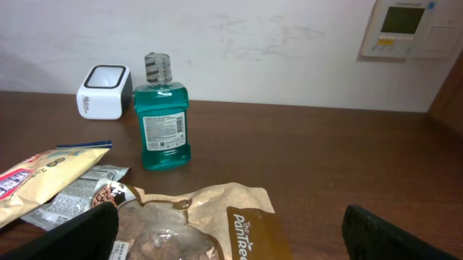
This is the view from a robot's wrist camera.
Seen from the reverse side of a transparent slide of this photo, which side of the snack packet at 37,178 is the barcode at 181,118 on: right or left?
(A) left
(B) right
(A)
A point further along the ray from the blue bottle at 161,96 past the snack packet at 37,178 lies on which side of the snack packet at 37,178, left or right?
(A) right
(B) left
(B)
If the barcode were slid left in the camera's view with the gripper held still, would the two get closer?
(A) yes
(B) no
(B)
